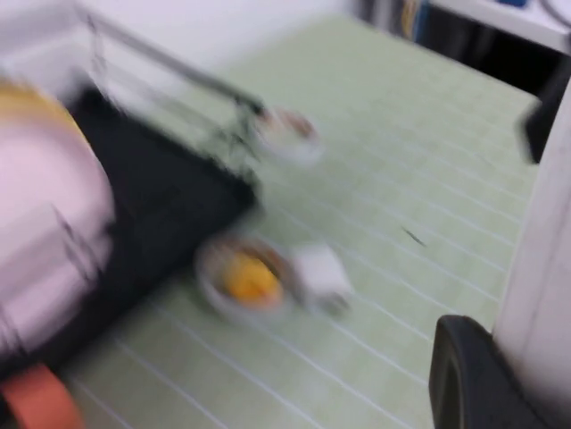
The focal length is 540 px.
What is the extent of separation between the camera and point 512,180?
794 millimetres

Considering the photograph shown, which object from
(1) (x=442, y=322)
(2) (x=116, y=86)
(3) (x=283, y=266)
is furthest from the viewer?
(2) (x=116, y=86)

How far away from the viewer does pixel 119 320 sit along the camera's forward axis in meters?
0.518

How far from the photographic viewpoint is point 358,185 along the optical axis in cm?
76.2

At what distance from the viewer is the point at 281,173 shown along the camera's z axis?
768 millimetres

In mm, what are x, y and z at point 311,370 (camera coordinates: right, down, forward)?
(29, 146, 529)

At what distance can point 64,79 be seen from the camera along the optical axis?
0.660 m

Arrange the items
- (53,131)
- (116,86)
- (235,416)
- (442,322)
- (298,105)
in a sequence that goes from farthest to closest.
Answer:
(298,105) → (116,86) → (235,416) → (53,131) → (442,322)

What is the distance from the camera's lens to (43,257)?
46.4cm

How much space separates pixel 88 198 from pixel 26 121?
0.094m

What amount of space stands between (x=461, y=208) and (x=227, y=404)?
42.0 cm

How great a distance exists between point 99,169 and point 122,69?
292mm

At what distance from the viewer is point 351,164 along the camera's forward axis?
0.799 meters

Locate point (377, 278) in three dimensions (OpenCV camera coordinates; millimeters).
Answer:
(112, 66, 626)

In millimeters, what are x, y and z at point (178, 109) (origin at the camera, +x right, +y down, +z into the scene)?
(-161, -175, 844)

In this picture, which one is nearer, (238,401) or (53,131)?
(53,131)

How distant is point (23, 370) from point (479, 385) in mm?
445

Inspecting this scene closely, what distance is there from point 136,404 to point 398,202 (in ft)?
1.401

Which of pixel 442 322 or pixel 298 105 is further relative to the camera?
pixel 298 105

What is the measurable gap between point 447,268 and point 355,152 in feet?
0.843

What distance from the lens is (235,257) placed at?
0.597m

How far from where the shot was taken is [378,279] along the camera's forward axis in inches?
24.59
